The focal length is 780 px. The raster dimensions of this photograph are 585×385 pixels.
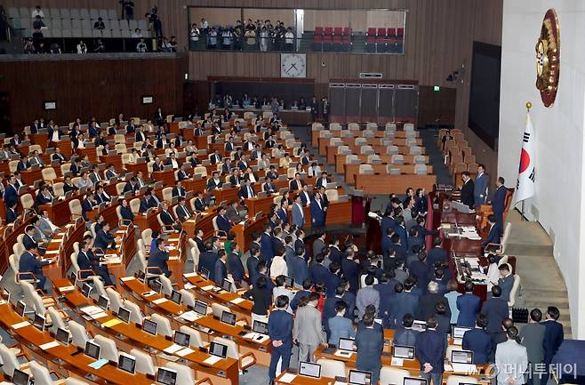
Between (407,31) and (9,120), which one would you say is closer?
(9,120)

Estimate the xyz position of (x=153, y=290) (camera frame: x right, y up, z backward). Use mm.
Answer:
(-2432, -1710, -13617)

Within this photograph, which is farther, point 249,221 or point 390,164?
point 390,164

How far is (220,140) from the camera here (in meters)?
28.0

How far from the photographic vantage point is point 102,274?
14.6 metres

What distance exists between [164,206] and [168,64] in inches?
601

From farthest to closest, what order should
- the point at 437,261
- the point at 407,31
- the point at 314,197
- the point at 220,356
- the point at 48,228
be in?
the point at 407,31
the point at 314,197
the point at 48,228
the point at 437,261
the point at 220,356

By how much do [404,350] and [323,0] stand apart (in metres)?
26.9

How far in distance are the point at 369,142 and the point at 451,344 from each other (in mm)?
17856

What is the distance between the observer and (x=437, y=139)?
32.6 metres

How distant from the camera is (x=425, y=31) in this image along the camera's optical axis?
35.1 m

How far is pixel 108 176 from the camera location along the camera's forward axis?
21.2 metres

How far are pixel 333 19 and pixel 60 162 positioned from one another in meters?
18.9

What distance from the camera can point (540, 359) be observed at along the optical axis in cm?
1107

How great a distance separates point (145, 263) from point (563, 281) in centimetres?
803

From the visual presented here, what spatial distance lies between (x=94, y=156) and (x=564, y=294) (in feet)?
53.2

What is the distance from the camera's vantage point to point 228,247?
52.1 ft

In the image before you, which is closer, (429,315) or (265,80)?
(429,315)

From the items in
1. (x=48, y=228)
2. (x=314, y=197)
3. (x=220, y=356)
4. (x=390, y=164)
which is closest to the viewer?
(x=220, y=356)

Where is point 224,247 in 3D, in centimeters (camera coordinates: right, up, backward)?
(-140, -113, -1599)

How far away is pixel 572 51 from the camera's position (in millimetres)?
14234

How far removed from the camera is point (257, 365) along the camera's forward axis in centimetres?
1228

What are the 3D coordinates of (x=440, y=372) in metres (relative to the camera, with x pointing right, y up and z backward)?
(1.99, -2.42, -10.49)
